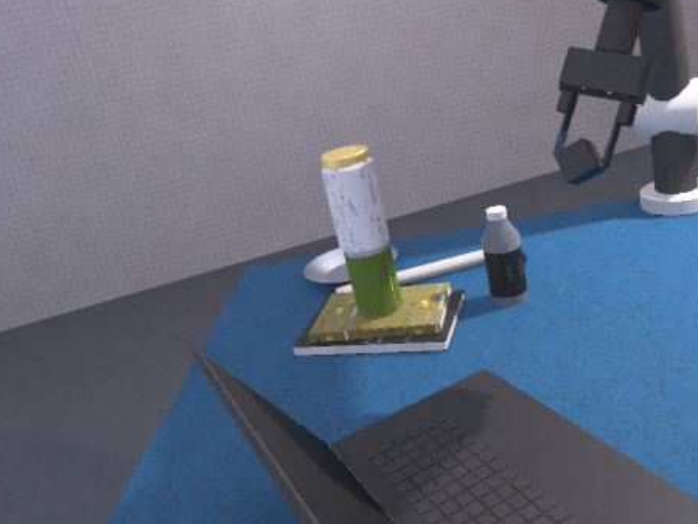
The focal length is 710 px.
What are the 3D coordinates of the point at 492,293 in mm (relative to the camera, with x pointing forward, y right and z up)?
(1132, 229, -49)

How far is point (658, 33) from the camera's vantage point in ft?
3.867

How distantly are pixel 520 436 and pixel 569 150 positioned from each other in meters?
0.348

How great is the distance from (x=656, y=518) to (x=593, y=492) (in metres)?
0.064

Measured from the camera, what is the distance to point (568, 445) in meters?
0.771

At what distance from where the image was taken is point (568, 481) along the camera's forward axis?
72.2cm

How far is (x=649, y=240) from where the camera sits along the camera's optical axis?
48.42 inches

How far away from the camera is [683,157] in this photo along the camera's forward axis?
127.6cm

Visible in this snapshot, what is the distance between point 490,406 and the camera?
2.845ft

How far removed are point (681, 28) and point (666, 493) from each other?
0.835 m

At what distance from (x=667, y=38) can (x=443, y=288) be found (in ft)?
1.881

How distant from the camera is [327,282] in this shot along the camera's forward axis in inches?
53.33

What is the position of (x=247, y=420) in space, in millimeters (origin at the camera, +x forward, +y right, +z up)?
(619, -87, -137)

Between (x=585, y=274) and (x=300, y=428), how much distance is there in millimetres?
591

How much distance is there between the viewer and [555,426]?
805mm

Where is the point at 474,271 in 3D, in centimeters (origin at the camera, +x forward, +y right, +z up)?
(127.1, 22.7, -1.7)

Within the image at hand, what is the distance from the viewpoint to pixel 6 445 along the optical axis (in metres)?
2.430

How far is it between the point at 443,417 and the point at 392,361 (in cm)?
18.8
